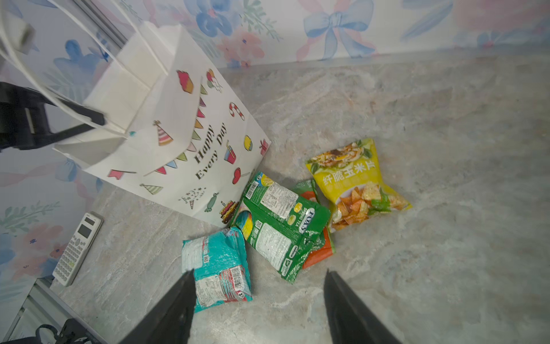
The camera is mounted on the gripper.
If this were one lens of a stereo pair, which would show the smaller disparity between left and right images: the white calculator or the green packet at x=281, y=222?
the white calculator
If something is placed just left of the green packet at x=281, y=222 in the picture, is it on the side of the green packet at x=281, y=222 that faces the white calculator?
yes
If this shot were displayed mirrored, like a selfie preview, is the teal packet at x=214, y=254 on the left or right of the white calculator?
left
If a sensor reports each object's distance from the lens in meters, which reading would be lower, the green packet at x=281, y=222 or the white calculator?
the green packet
